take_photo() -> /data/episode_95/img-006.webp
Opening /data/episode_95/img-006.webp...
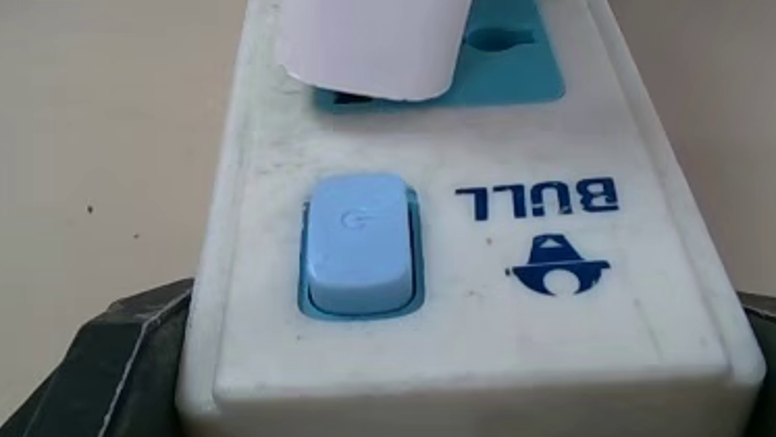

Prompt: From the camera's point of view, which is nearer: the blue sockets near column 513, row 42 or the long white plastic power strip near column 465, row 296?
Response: The long white plastic power strip

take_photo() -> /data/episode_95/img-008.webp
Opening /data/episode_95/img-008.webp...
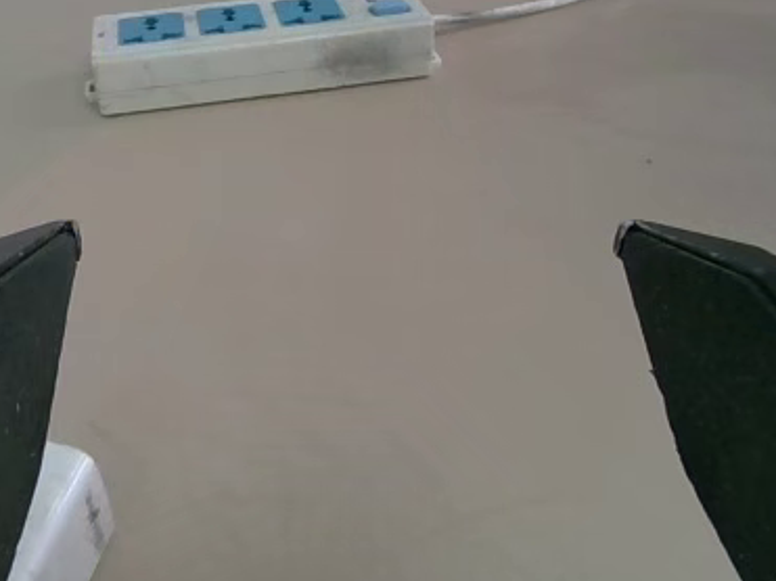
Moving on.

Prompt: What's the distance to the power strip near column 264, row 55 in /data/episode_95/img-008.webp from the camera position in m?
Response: 0.393 m

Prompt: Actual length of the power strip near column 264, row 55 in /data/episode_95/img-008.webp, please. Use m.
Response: 0.166 m

